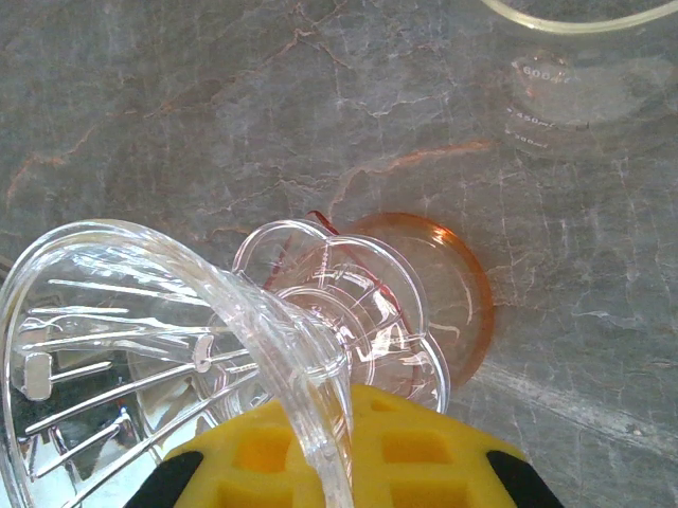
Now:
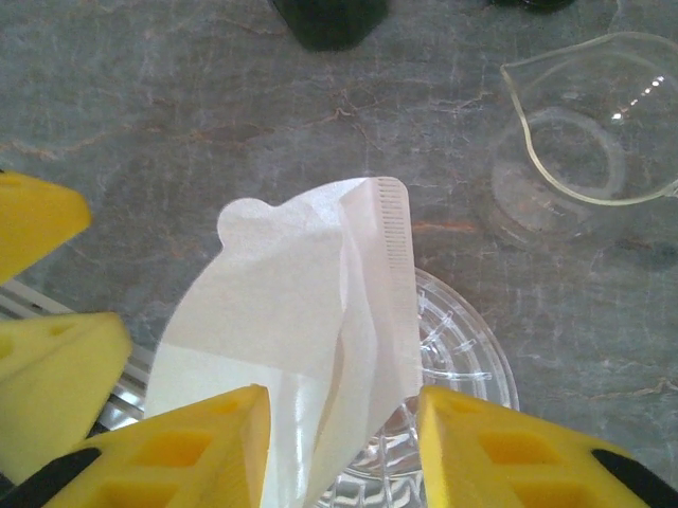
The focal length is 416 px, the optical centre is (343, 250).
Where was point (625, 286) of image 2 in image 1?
out of view
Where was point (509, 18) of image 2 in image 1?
out of view
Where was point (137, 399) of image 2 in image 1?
hidden
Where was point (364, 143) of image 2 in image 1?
[332, 65]
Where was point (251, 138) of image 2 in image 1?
[215, 94]
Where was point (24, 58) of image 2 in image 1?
[24, 71]
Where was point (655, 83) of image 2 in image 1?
out of view
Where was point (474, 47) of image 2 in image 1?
out of view
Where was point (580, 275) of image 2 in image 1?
[661, 183]
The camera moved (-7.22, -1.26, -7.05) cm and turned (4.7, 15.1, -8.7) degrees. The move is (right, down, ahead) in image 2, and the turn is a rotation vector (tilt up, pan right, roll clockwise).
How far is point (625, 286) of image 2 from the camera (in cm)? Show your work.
In image 1: out of view, so can't triangulate
Depth by eye ~ 27.1 cm
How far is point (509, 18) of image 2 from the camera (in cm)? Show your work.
In image 1: out of view, so can't triangulate
Depth by eye ~ 29.4 cm
